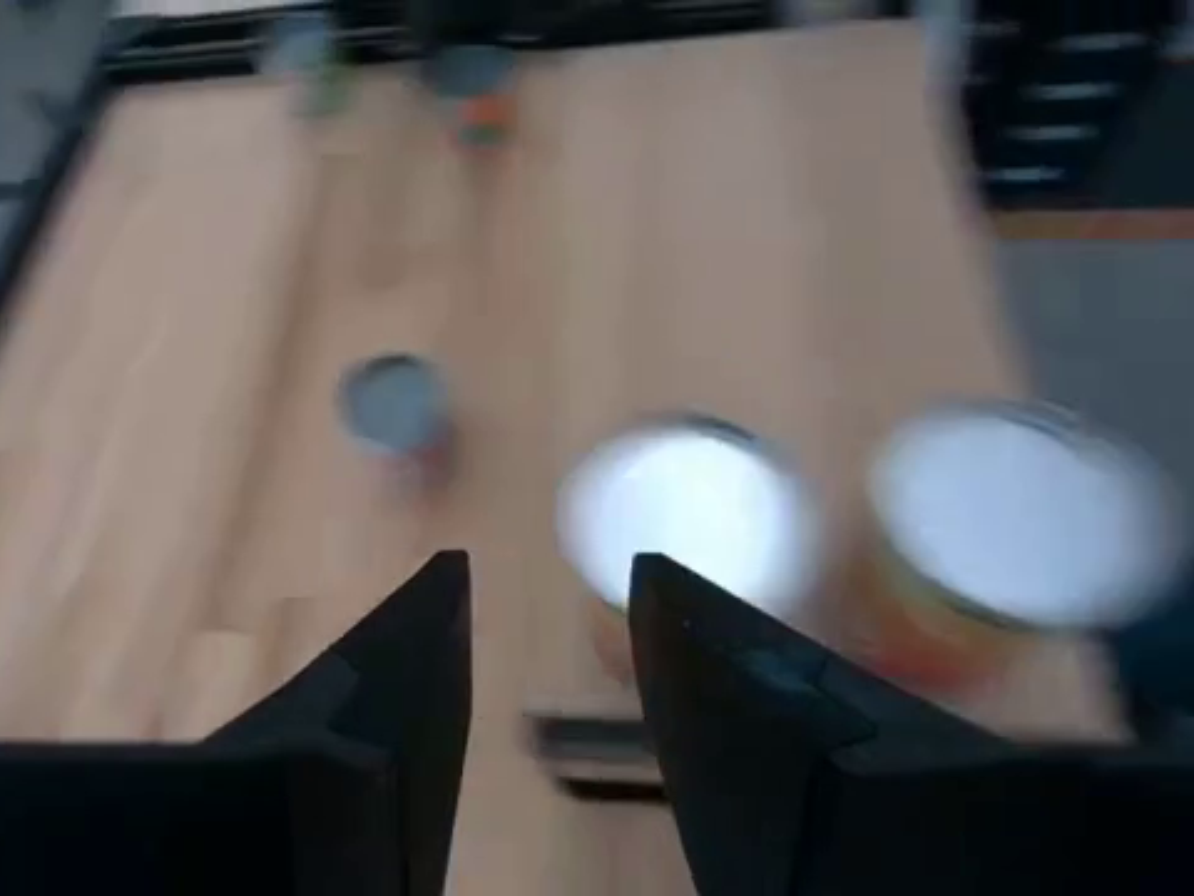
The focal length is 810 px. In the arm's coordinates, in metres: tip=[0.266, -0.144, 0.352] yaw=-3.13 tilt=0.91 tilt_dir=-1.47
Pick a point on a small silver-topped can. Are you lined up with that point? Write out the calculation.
Small silver-topped can: at (391, 387)
Where the gripper would land, going straight down: (592, 859)
Error right in the image ~ -0.109 m
Error up in the image ~ 0.264 m
Image right, in the arm's axes = (cos(yaw), sin(yaw)) = (cos(-3.13), sin(-3.13)) = (-1.000, -0.012)
Image up, in the arm's axes = (-sin(yaw), cos(yaw)) = (0.012, -1.000)
Move = error right * image right + error up * image up = -0.109 * (-1.000, -0.012) + 0.264 * (0.012, -1.000) = (0.112, -0.263) m
Goal = tip + move = (0.266, -0.144) + (0.112, -0.263) = (0.378, -0.407) m
Length of the move = sqrt(0.112**2 + (-0.263)**2) = 0.286 m
Lined up (within 0.02 m)? 0.286 >= 0.02, so no
